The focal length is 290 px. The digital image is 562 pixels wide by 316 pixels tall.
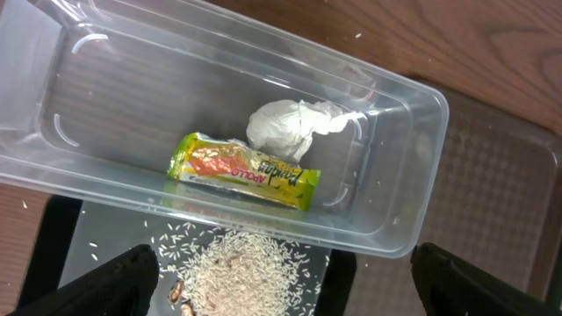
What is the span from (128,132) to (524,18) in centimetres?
49.2

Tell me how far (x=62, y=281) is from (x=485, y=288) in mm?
322

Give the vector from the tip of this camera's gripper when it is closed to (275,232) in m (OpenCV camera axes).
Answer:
(-0.005, 0.018, 0.107)

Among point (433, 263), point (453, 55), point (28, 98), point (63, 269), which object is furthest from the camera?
point (453, 55)

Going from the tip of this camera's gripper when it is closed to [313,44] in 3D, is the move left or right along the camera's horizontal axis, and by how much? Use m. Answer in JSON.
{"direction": "right", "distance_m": 0.021}

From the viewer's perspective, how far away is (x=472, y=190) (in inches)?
14.00

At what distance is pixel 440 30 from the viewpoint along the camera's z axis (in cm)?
33.7

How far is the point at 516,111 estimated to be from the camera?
0.367m

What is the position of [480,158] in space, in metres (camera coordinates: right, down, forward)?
(0.249, 0.000, 0.356)

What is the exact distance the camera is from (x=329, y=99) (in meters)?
0.298

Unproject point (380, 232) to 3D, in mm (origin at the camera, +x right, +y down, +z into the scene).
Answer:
(82, 62, 239)

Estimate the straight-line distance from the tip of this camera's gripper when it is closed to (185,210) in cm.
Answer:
11.1

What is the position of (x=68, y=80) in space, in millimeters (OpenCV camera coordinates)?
(-188, -69, 248)

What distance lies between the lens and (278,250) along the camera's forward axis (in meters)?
0.299

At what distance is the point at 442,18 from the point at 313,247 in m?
0.308

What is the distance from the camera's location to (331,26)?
30.6 centimetres

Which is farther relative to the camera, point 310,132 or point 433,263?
point 310,132

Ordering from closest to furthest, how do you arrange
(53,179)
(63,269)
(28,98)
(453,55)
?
(53,179) → (28,98) → (63,269) → (453,55)

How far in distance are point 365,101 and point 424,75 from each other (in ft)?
0.353

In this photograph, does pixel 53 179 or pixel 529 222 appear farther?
pixel 529 222

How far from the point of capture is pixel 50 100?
24.6 cm

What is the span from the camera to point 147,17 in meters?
0.223

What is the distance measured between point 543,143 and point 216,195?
0.428 meters

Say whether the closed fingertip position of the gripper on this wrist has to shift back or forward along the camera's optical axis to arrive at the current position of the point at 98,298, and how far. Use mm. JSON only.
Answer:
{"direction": "back", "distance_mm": 29}

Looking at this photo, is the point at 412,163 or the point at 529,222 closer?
the point at 412,163

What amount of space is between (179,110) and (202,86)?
0.031 m

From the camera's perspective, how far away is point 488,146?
1.176 feet
